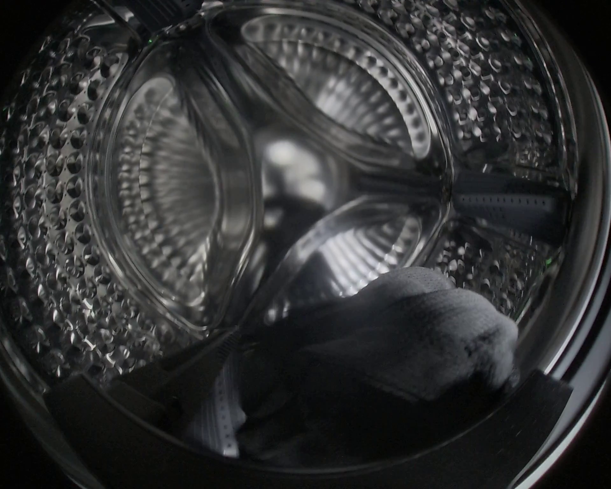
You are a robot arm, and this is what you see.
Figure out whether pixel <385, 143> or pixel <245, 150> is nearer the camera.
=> Pixel <245, 150>.
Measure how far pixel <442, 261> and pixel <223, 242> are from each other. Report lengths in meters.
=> Roughly 0.295m.
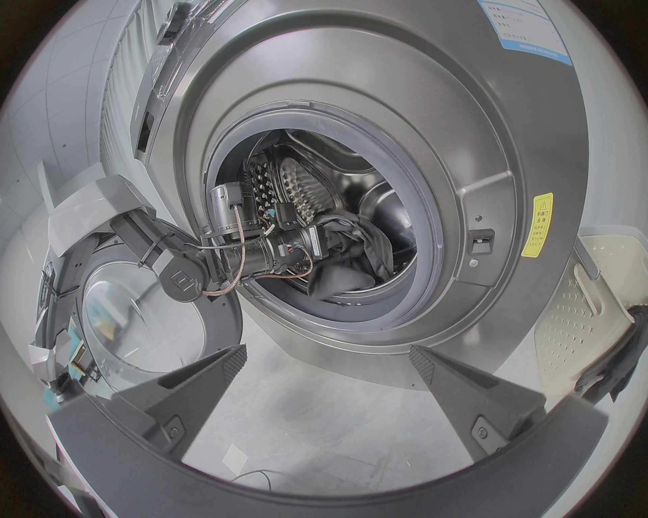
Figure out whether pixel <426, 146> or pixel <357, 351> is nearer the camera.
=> Pixel <426, 146>.
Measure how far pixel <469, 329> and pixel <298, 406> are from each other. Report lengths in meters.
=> Roughly 0.539m.
